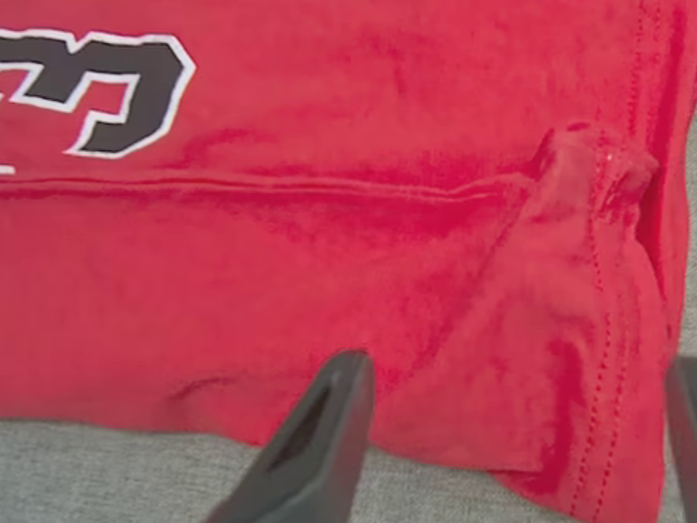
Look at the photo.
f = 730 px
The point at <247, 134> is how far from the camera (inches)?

around 7.7 in

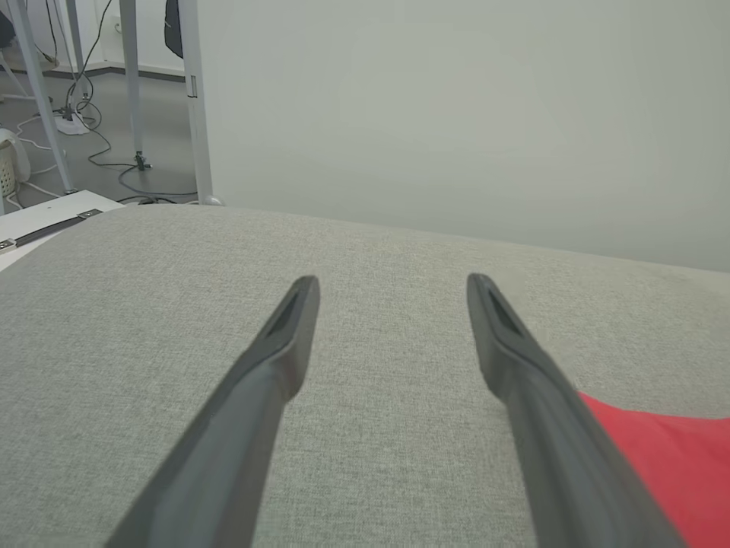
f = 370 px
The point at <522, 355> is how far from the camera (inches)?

around 3.1 in

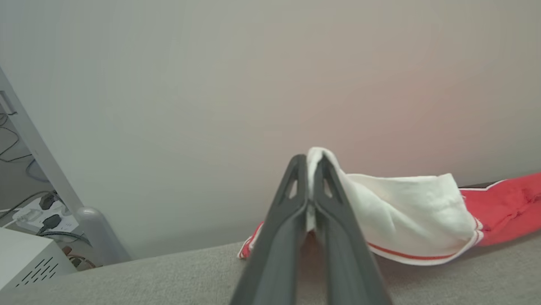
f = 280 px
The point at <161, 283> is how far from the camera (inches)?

around 8.3 in

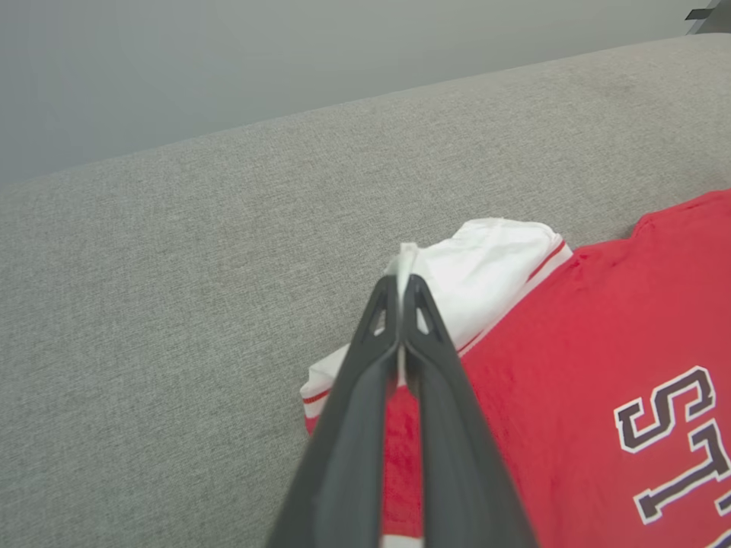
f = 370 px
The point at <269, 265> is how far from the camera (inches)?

around 8.2 in

